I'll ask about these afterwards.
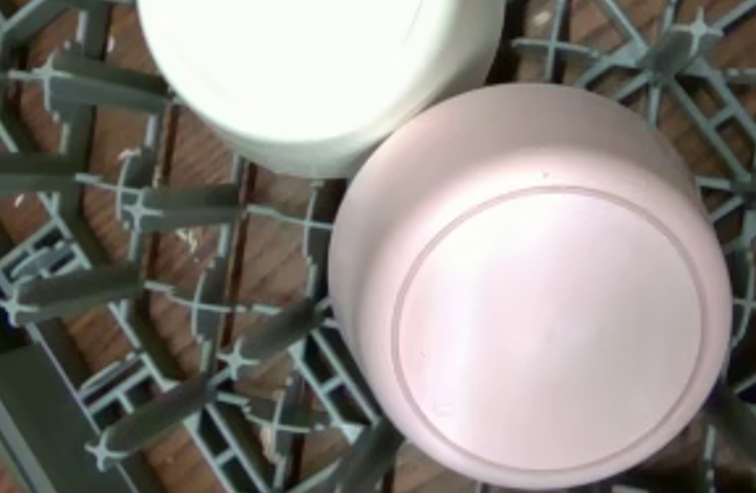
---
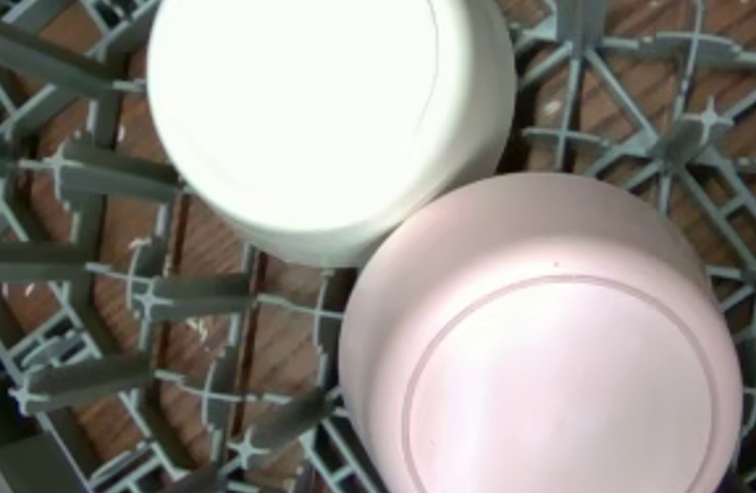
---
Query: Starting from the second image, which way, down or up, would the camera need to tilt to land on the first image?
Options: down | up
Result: down
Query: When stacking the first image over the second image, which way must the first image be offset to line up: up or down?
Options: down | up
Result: down
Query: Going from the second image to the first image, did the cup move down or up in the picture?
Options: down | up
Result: up
